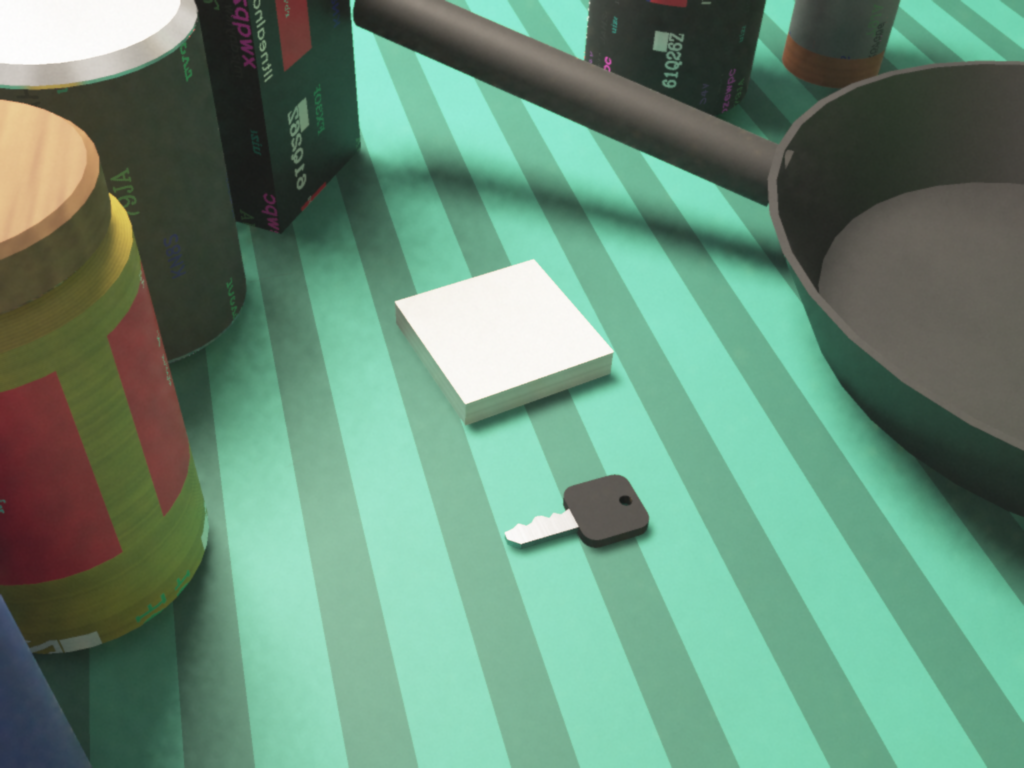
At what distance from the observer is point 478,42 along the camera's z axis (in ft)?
1.278

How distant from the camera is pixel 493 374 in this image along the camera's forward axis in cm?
34.0

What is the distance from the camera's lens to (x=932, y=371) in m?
0.357

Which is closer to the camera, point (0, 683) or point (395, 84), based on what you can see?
point (0, 683)

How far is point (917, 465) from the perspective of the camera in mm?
332

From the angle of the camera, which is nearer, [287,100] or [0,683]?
[0,683]

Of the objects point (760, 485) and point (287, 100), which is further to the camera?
point (287, 100)

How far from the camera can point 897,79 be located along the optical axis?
0.421 m

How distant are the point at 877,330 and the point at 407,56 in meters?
0.266

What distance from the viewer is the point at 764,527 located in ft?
1.024

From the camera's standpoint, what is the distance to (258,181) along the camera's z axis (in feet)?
1.280

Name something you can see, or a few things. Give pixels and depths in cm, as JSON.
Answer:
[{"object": "key", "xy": [589, 516], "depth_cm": 30.8}]

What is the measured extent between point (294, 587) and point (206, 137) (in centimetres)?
13.6

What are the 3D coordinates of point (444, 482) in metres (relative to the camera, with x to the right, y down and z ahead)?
(-0.020, 0.030, 0.320)

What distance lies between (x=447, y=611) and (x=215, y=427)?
0.101 metres

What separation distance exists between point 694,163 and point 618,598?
0.170 m

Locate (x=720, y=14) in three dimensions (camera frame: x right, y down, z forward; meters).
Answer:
(0.086, -0.152, 0.433)

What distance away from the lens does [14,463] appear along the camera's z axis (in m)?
0.220
